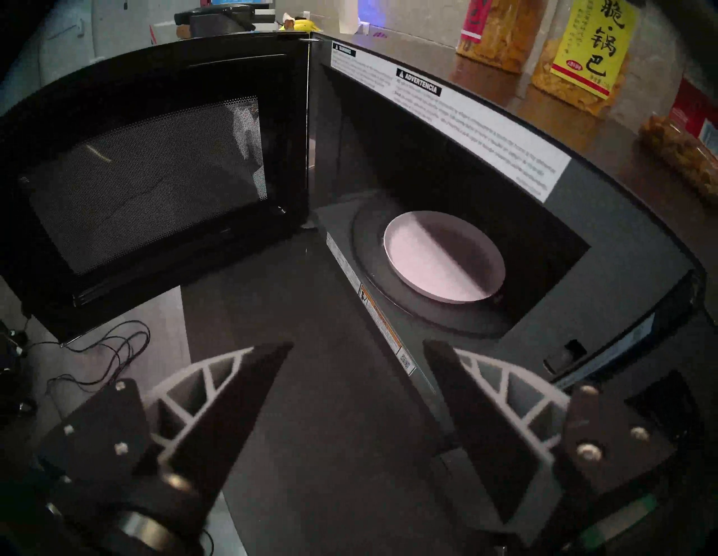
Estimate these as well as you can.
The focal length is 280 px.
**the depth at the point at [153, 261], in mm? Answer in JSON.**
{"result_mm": 339}

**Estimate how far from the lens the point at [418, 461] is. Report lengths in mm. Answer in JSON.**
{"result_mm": 278}

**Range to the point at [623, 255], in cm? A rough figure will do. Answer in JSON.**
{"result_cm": 11}

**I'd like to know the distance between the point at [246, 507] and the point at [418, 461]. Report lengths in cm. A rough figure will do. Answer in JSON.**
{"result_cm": 19}

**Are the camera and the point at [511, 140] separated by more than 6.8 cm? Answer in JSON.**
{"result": true}

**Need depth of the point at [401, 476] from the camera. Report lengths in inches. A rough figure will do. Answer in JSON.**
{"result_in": 11}

